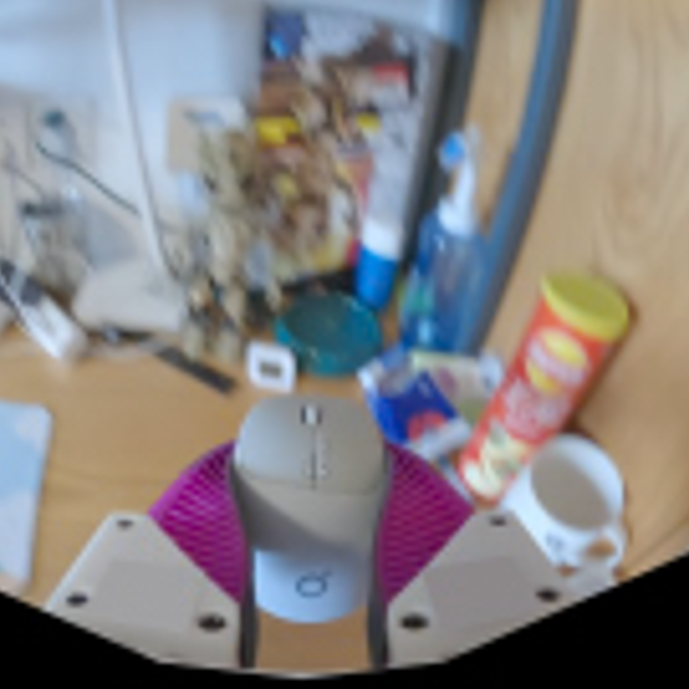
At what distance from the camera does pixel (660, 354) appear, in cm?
About 26.9 cm.

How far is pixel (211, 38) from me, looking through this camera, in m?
About 0.404 m.

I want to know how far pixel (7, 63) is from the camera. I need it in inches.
About 13.5 in.

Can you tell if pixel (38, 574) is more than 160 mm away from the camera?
Yep.

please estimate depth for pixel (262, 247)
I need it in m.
About 0.479 m.

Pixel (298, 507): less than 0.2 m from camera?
Yep.

